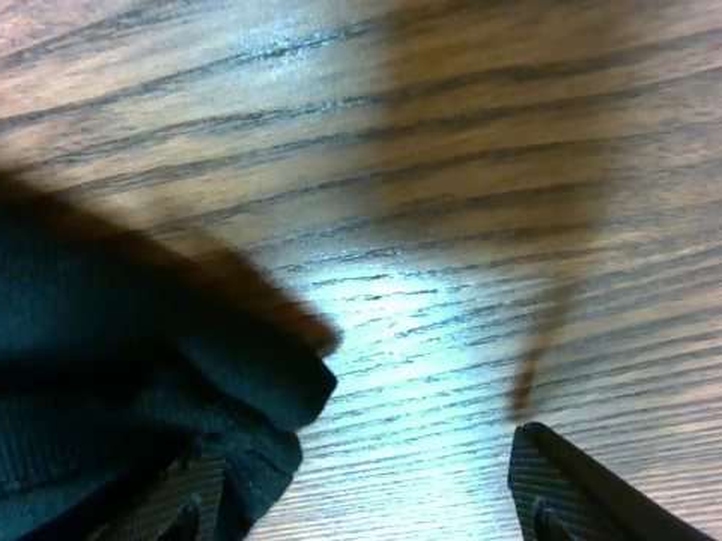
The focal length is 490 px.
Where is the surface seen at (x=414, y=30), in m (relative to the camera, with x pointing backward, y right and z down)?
(-0.065, 0.007, -0.032)

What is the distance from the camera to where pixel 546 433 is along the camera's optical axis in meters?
0.08

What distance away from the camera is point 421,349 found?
95 millimetres

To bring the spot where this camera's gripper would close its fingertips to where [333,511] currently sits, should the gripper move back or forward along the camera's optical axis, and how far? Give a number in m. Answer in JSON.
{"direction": "forward", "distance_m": 0.030}

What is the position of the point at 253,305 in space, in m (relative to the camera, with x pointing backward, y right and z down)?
(-0.092, -0.020, 0.007)

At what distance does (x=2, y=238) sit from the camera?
0.256 ft

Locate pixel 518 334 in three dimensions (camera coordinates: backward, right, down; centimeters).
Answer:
(-9.1, 3.0, 1.2)

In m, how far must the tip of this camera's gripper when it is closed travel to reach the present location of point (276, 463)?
0.02

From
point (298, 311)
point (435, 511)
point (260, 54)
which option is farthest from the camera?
point (435, 511)

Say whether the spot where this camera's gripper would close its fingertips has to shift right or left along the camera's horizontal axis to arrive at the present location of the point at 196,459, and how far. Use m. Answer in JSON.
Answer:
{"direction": "left", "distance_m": 0.025}

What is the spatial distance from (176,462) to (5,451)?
0.126 feet

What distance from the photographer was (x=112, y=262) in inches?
3.29

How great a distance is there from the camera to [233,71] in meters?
0.07

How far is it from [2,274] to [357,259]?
5.7cm

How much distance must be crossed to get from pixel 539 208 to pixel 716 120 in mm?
27

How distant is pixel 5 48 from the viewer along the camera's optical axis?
70 millimetres

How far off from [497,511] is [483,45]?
2.90 inches

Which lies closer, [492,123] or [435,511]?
[492,123]

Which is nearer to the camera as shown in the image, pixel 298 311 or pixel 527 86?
pixel 527 86

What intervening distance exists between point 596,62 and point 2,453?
114mm

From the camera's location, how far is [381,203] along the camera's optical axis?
79 mm

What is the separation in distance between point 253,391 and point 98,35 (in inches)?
2.47

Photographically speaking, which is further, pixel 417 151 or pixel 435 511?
pixel 435 511

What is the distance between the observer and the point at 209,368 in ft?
0.29

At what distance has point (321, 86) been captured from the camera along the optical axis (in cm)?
7.0

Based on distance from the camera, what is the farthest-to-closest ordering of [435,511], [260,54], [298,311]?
[435,511] → [298,311] → [260,54]

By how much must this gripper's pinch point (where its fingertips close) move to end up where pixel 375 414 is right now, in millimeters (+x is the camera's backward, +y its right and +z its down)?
(-10, 2, -4)
